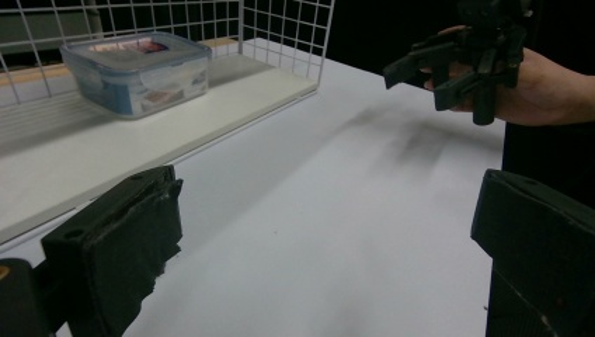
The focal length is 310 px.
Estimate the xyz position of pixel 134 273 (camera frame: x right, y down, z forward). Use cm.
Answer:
(-3.7, 2.4, 6.9)

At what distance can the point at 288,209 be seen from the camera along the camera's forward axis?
24.4cm

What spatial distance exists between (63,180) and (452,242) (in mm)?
294

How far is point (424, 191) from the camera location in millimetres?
290

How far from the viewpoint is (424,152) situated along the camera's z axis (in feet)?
1.158

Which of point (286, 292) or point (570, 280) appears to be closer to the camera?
point (570, 280)

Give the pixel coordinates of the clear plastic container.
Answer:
(136,70)

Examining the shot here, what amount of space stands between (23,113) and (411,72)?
394 mm

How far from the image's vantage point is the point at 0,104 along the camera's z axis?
0.281 metres

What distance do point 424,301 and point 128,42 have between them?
0.355 meters

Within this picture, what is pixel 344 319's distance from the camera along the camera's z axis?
176mm

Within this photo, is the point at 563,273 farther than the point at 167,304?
No

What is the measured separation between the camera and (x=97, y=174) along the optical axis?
0.224 meters

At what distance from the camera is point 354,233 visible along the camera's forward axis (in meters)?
0.233

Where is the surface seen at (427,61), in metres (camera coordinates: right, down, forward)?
(0.147, -0.122, 0.343)

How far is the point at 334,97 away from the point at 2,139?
1.198ft

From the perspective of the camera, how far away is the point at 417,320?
0.181 meters

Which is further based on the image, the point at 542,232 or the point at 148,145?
the point at 148,145
